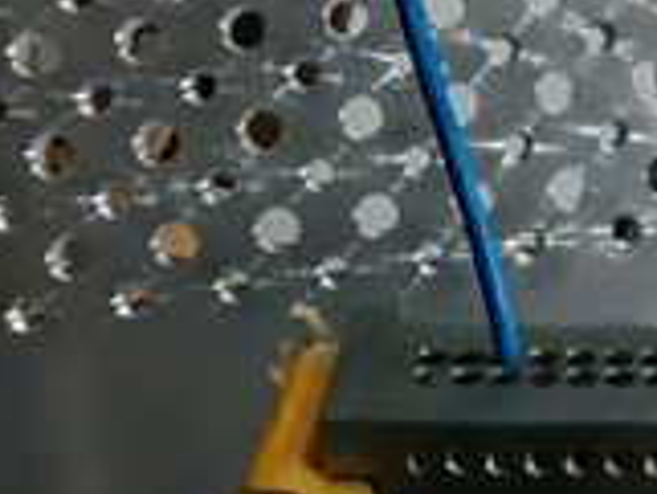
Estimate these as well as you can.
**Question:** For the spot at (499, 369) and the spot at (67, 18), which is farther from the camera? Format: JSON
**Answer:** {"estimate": "spot at (67, 18)"}

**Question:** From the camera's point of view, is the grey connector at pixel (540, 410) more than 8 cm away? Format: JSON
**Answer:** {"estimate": true}

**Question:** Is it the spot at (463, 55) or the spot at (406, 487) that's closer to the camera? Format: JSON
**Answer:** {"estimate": "spot at (406, 487)"}

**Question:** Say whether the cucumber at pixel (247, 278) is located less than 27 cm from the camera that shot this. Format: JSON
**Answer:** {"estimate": null}

